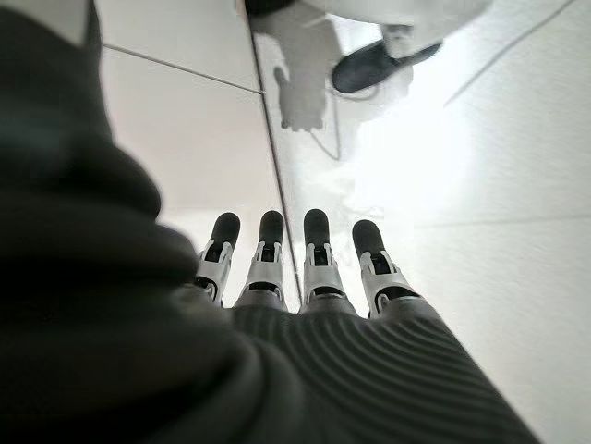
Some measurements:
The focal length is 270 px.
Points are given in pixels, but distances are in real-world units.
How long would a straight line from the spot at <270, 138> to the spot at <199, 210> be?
About 28.3 centimeters
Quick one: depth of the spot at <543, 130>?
About 45.8 centimeters
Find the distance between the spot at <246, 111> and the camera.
About 43.7 centimeters
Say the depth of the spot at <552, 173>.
About 47.0 centimeters
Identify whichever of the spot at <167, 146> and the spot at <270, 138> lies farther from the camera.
The spot at <270, 138>
